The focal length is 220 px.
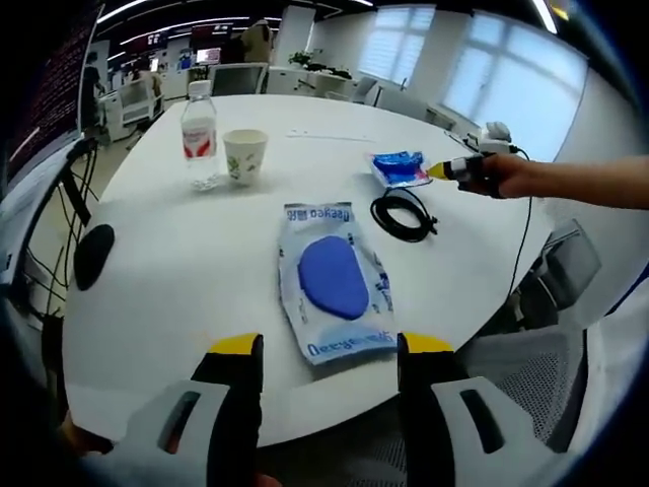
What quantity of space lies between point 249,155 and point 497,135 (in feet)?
1.376

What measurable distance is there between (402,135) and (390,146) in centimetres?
22.5

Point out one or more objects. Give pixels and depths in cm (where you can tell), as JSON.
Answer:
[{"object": "white round table", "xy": [183, 304], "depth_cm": 17.8}, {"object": "paper cup", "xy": [243, 155], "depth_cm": 27.8}, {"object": "coiled black cable", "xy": [404, 215]}, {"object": "small blue packet", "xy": [398, 165], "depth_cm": 37.9}, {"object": "water bottle", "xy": [199, 143]}]

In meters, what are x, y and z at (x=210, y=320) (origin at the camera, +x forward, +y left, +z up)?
(0.178, 0.119, -0.077)

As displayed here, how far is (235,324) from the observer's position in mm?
184

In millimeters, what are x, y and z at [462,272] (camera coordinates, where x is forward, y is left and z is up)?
(308, -221, -51)

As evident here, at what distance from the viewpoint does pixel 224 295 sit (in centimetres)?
20.0

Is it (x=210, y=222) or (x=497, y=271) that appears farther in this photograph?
(x=497, y=271)

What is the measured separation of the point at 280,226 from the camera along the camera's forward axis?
0.283 m

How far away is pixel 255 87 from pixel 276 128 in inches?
46.76

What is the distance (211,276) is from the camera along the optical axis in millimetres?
209

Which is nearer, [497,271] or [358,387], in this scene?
[358,387]

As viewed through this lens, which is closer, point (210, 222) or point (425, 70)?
point (210, 222)

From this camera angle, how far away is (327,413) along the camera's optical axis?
147mm

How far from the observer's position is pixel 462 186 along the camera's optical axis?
1.147ft

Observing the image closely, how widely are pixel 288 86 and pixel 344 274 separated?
328.8 centimetres

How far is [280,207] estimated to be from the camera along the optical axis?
30.8 centimetres

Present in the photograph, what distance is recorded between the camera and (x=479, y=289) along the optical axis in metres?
0.291
